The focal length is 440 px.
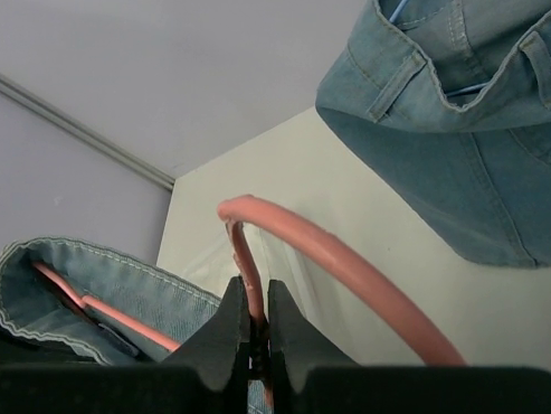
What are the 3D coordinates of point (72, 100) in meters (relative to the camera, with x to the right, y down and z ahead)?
(-0.465, -0.243, 1.000)

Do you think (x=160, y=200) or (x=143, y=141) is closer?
(x=143, y=141)

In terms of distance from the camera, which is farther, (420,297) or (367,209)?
(367,209)

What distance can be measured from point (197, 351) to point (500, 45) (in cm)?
28.9

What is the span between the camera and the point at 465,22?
0.289m

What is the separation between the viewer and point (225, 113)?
1.009m

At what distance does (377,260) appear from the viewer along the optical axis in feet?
2.227

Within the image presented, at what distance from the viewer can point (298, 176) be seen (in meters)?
0.894

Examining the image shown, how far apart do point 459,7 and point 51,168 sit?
37.64 inches

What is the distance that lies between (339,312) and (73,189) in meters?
0.708

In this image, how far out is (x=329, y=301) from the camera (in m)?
0.701

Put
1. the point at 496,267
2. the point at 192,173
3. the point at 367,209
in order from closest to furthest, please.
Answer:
1. the point at 496,267
2. the point at 367,209
3. the point at 192,173

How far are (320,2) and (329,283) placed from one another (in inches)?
18.72

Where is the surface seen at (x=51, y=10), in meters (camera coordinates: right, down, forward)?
(-0.409, -0.358, 0.807)

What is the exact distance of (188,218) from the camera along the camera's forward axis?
1.109 metres

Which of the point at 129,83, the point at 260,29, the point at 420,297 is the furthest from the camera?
the point at 129,83

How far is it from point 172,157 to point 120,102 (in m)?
0.211

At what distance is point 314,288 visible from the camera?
0.734 meters

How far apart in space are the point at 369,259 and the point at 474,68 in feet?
1.405

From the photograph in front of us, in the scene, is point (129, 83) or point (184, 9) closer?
point (184, 9)

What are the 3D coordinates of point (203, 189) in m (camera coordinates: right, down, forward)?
(-0.184, -0.043, 1.123)

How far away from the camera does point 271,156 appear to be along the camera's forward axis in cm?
99.2

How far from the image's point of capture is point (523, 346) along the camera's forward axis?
49.4 centimetres
